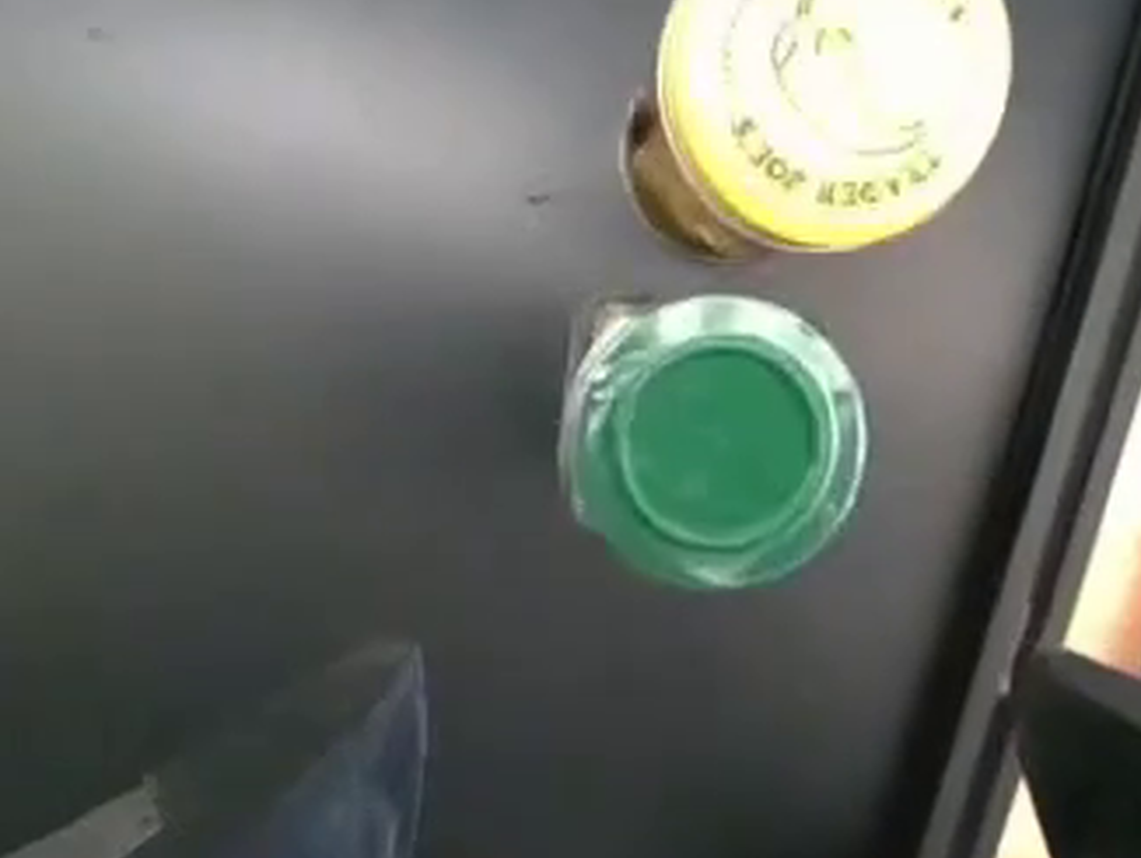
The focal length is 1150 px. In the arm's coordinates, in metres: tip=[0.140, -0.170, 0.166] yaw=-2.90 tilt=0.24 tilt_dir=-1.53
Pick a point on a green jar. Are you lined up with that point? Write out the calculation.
Green jar: at (708, 446)
Spot straight below the gripper: (666, 560)
Gap right in the picture ≈ 0.006 m
Gap up in the picture ≈ 0.018 m
Picture right, in the arm's axes = (cos(yaw), sin(yaw)) = (cos(-2.90), sin(-2.90)) = (-0.971, -0.239)
Picture up, in the arm's axes = (-sin(yaw), cos(yaw)) = (0.239, -0.971)
Move = gap right × picture right + gap up × picture up = 0.006 × (-0.971, -0.239) + 0.018 × (0.239, -0.971) = (-0.002, -0.019) m
Goal = tip + move = (0.140, -0.170) + (-0.002, -0.019) = (0.138, -0.189) m
Distance to move = √((-0.002)² + (-0.019)²) = 0.019 m
Lined up (within 0.02 m)? 0.019 < 0.02, so yes
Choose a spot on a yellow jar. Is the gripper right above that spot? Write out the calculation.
Yellow jar: at (827, 71)
Spot straight below the gripper: (666, 560)
Gap right in the picture ≈ 0.022 m
Gap up in the picture ≈ 0.074 m
Picture right, in the arm's axes = (cos(yaw), sin(yaw)) = (cos(-2.90), sin(-2.90)) = (-0.971, -0.239)
Picture up, in the arm's axes = (-sin(yaw), cos(yaw)) = (0.239, -0.971)
Move = gap right × picture right + gap up × picture up = 0.022 × (-0.971, -0.239) + 0.074 × (0.239, -0.971) = (-0.004, -0.077) m
Goal = tip + move = (0.140, -0.170) + (-0.004, -0.077) = (0.136, -0.247) m
Distance to move = √((-0.004)² + (-0.077)²) = 0.077 m
Lined up (within 0.02 m)? 0.077 ≥ 0.02, so no
